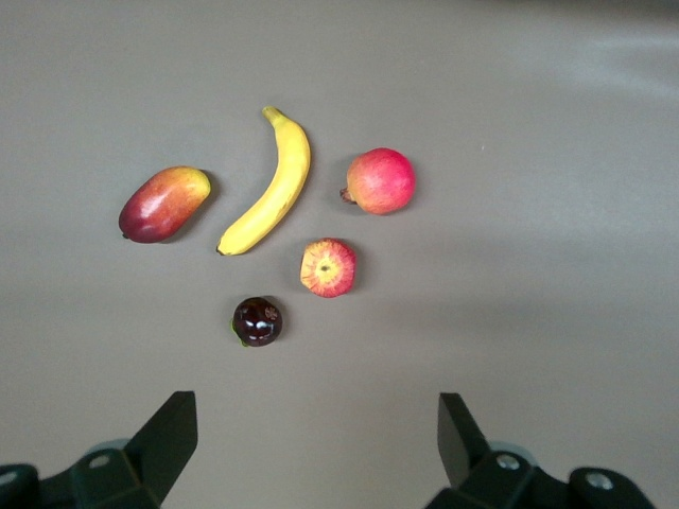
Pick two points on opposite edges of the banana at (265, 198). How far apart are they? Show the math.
Physical size ≈ 16.3 cm
Edges: (249, 248), (292, 120)
Size in the image = √((292 − 249)² + (248 − 120)²) = 135 px
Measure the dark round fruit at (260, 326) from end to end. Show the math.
Physical size ≈ 6.0 cm
Edges: (238, 305), (274, 340)
Size in the image = √((274 − 238)² + (340 − 305)²) = 50 px
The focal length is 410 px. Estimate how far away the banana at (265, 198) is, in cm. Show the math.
Depth = focal length × physical size / size in the image = 410 × 16.3 / 135 = 49.5 cm
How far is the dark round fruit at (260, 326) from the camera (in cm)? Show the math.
Depth = focal length × physical size / size in the image = 410 × 6.0 / 50 = 49.2 cm
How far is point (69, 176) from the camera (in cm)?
52.9
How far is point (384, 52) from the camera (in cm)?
50.1
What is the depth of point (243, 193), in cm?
52.5
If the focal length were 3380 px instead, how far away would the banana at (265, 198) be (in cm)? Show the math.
Depth = focal length × physical size / size in the image = 3380 × 16.3 / 135 = 408.1 cm
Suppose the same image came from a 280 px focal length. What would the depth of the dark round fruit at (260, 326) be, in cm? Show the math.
Depth = focal length × physical size / size in the image = 280 × 6.0 / 50 = 33.6 cm
